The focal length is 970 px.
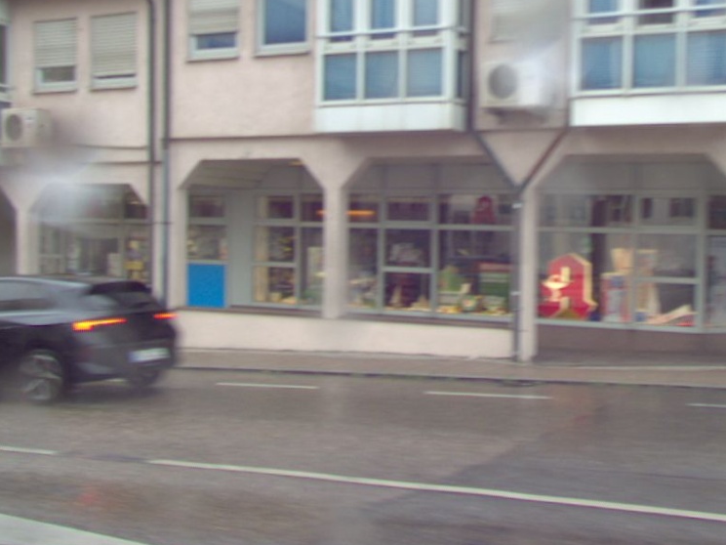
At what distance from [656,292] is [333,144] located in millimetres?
5792

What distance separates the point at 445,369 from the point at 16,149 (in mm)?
9260

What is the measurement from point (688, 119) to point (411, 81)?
13.4ft

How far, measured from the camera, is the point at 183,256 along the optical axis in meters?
17.4

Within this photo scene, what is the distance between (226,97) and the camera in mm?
16452

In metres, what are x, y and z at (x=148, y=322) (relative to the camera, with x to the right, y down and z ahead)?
(-2.22, 0.51, 10.40)

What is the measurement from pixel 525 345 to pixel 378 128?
3795 mm

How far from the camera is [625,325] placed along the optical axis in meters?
15.7

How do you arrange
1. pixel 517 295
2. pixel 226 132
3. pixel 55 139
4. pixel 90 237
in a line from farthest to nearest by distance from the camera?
pixel 90 237 → pixel 55 139 → pixel 226 132 → pixel 517 295

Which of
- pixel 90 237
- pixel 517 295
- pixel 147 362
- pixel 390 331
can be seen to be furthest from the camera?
pixel 90 237

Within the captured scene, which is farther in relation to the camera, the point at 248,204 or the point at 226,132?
the point at 248,204

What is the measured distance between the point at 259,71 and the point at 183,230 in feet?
10.3

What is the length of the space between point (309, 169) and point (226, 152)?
2156 millimetres

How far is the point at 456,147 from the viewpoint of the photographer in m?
14.6

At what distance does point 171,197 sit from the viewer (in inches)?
677

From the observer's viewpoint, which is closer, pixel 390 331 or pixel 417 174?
pixel 390 331

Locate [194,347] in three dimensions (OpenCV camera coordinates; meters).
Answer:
(-1.84, 0.80, 10.95)

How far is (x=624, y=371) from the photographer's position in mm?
12795

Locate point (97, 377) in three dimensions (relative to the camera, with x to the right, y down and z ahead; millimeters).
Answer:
(-2790, 1072, 10572)

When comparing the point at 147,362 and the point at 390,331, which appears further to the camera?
the point at 390,331

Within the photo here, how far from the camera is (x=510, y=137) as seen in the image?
14174 millimetres

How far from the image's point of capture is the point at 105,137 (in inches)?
699

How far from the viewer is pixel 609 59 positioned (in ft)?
41.9
